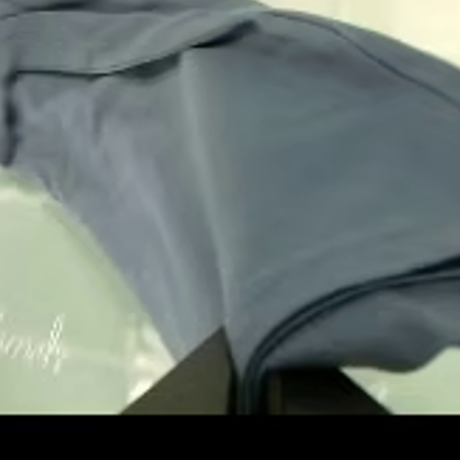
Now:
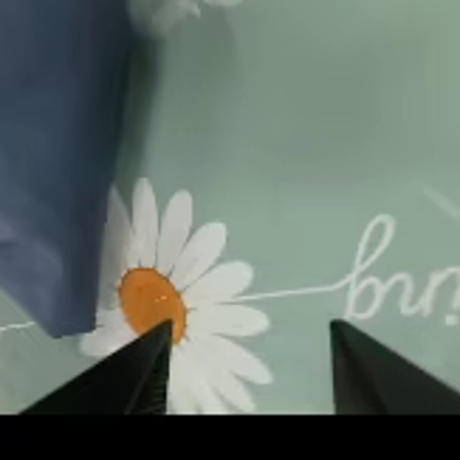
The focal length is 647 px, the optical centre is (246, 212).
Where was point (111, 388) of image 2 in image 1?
on the gripper
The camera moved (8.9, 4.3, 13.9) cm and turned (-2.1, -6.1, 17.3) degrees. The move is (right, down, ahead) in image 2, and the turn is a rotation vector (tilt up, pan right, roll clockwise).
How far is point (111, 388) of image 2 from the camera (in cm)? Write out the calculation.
Match in image 1: it moves with the camera, so can't triangulate
Depth by eye ≈ 14.2 cm
